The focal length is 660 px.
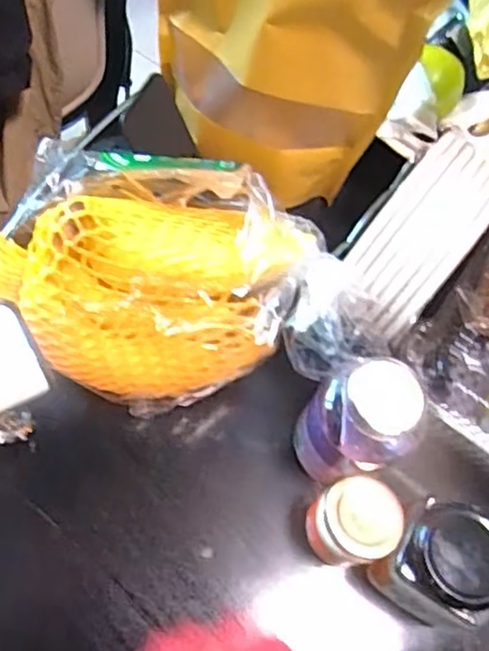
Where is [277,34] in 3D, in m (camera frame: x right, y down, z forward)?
(0.024, -0.209, 0.458)

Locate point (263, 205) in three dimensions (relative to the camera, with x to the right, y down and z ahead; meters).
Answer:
(0.012, -0.082, 0.441)

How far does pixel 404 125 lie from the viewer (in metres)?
0.543

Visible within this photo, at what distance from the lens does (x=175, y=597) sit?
1.543 feet

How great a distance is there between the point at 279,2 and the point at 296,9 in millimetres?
14

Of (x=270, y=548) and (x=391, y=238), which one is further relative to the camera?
(x=270, y=548)

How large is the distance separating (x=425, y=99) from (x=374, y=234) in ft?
0.538

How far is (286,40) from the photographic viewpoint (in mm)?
461

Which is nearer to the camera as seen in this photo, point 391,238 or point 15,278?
point 391,238

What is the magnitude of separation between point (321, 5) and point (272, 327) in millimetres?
218

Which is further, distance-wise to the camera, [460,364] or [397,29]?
[460,364]

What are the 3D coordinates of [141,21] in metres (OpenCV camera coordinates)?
(-0.152, -0.452, 0.931)

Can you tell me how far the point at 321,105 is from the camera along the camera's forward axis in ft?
1.649

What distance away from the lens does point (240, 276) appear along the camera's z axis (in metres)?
0.446

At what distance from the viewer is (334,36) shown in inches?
17.68

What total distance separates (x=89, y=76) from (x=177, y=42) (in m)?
0.408

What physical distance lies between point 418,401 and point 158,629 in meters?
0.227

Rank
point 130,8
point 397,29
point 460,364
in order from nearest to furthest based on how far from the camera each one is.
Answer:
point 397,29
point 460,364
point 130,8

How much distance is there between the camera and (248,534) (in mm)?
492

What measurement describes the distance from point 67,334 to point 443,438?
0.301 meters

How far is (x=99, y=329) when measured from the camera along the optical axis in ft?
1.553

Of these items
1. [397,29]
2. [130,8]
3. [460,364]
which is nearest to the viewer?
[397,29]

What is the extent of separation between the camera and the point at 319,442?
0.470 meters
